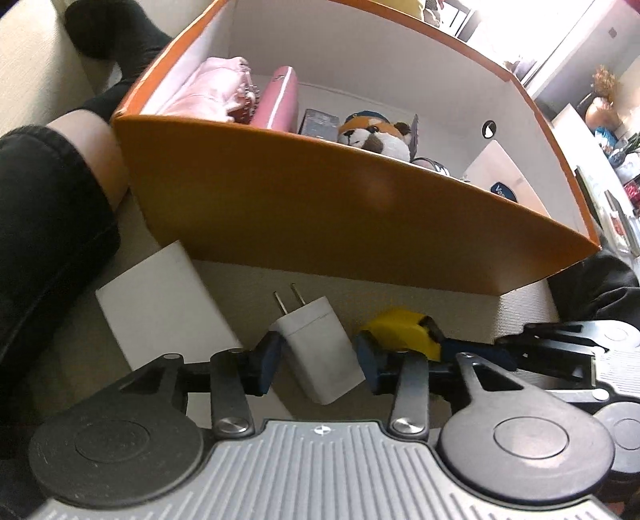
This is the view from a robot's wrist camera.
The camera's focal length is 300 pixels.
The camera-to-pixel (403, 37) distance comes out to 216 mm.
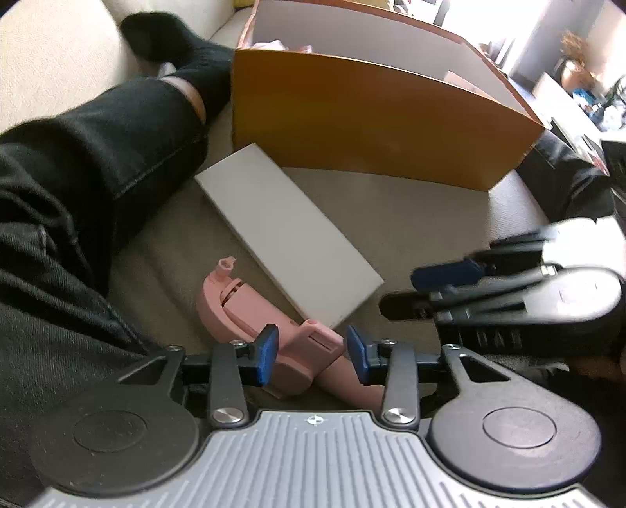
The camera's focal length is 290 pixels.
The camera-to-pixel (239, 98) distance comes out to 192 mm.
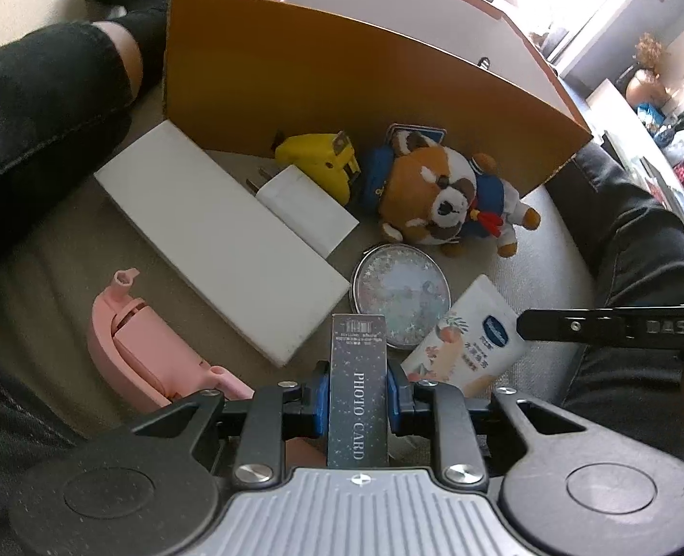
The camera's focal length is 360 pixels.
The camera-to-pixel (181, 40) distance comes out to 151 mm.
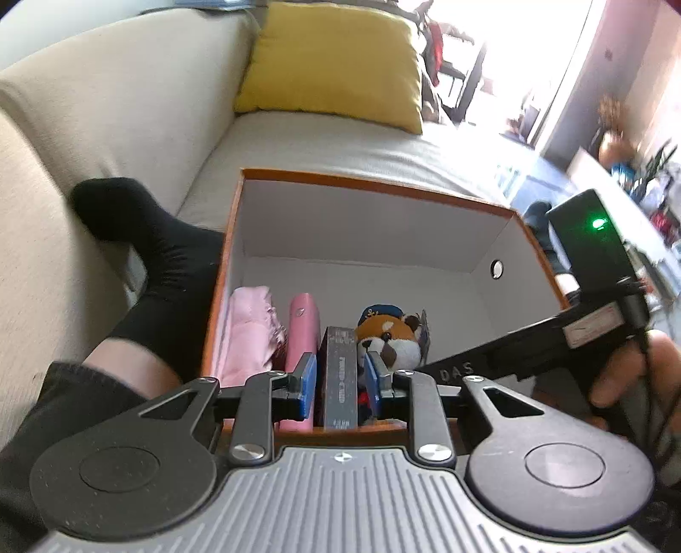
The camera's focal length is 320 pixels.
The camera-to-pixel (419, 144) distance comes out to 659 mm.
